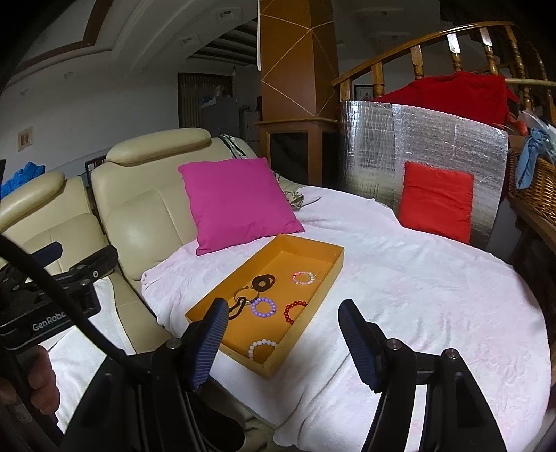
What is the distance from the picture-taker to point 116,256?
5.52 inches

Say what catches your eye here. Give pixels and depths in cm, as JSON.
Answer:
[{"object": "white blanket", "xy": [417, 278], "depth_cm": 49.9}, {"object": "cream sofa", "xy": [139, 209], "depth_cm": 64.8}, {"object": "silver foil board", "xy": [434, 139], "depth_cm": 80.7}]

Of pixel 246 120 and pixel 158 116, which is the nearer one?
pixel 158 116

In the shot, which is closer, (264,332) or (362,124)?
(264,332)

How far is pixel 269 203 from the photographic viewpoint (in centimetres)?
77.4

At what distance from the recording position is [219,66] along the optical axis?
363.5 centimetres

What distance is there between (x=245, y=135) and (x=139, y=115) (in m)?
2.46

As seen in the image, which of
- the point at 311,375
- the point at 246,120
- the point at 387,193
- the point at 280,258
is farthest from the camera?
the point at 246,120

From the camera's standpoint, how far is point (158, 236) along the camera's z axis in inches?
26.05

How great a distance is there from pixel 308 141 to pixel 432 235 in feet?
2.60

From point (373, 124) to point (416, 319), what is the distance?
1058 millimetres

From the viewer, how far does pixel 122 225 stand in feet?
2.00

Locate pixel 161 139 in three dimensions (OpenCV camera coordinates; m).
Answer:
(-0.528, -0.463, 0.744)

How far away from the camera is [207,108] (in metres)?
3.77

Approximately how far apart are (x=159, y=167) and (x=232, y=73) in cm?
453.4

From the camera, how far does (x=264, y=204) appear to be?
2.503 ft

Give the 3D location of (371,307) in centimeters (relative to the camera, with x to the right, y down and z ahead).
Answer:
(20.4, 14.1, 44.2)

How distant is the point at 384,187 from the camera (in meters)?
1.13
